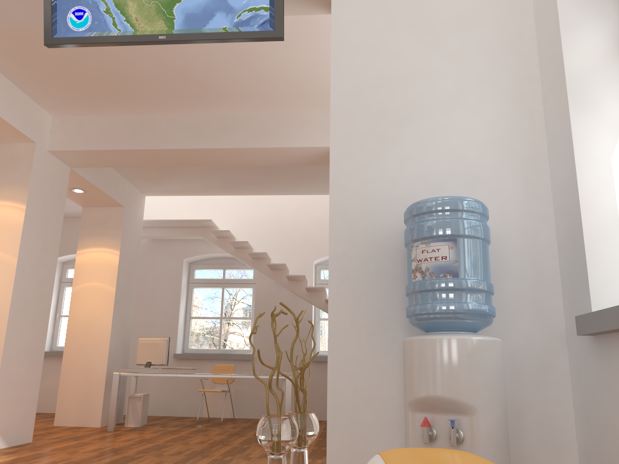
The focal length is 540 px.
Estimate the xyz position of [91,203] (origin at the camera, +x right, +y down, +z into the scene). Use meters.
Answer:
(-3.08, -0.40, 7.58)

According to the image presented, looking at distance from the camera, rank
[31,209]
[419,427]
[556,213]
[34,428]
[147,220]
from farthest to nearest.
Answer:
1. [147,220]
2. [34,428]
3. [31,209]
4. [556,213]
5. [419,427]

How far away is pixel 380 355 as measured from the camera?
256cm

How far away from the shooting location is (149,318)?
30.2 feet

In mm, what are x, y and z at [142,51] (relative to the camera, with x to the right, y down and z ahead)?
(-1436, -1556, 4607)

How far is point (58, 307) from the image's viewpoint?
9.74m

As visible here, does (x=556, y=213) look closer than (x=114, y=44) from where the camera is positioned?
Yes

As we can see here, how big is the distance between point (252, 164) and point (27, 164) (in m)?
2.32

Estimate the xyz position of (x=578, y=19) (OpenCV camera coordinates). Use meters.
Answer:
(1.30, -1.03, 2.59)

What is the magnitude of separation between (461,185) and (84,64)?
146 inches

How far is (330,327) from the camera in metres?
2.61

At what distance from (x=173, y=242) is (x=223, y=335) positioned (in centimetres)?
261

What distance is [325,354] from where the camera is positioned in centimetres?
915

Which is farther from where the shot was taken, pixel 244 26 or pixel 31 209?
pixel 31 209

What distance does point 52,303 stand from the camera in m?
9.64

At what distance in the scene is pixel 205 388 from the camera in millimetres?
8849

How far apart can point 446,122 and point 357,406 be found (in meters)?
1.52

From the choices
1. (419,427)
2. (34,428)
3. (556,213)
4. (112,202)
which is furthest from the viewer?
(112,202)

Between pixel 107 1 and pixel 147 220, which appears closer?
pixel 107 1

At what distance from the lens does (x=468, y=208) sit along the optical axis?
7.45 ft

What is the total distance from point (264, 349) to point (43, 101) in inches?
202

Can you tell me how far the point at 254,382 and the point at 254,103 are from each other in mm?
5071

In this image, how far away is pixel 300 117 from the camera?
18.4ft
